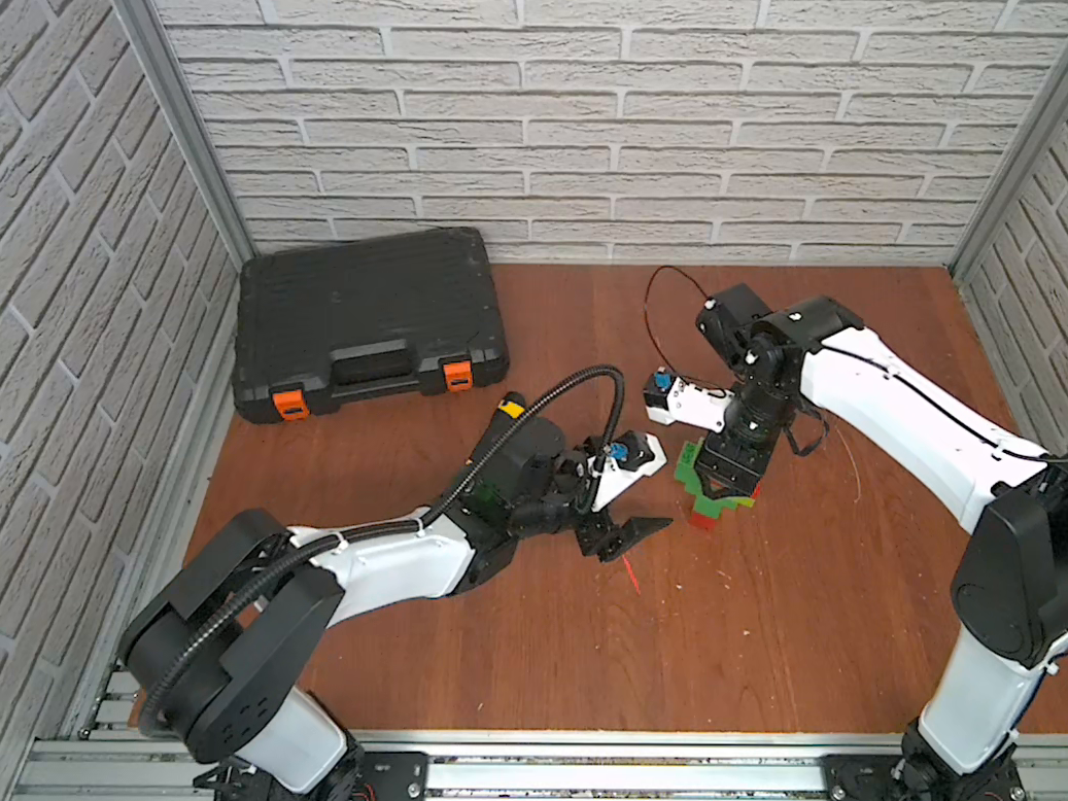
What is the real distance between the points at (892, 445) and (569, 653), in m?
0.466
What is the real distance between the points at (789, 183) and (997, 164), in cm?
30.5
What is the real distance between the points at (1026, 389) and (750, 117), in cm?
57.8
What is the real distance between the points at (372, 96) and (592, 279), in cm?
43.4
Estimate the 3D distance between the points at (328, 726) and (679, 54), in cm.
86.8
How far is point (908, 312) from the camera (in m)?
1.191
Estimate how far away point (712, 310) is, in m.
0.735
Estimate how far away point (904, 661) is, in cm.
84.7
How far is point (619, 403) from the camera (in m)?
0.695
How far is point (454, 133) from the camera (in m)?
1.086
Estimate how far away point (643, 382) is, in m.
0.805
